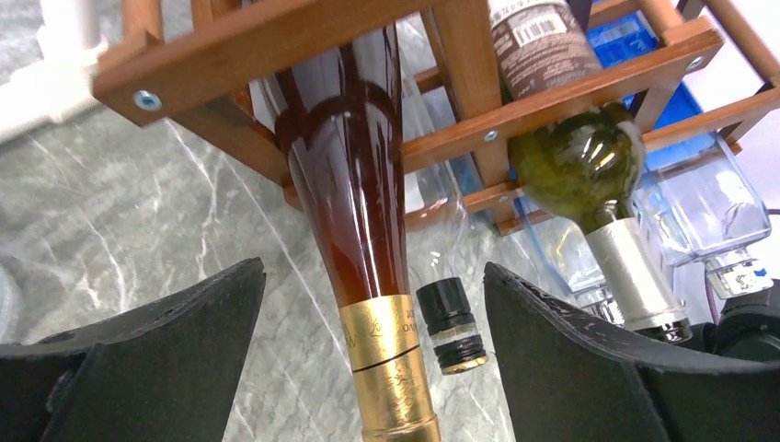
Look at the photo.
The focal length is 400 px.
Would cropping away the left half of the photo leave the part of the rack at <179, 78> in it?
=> no
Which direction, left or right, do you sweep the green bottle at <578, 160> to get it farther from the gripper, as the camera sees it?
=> right
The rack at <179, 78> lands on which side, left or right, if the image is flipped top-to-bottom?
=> left
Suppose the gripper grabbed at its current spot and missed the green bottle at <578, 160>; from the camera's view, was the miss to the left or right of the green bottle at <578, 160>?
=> left
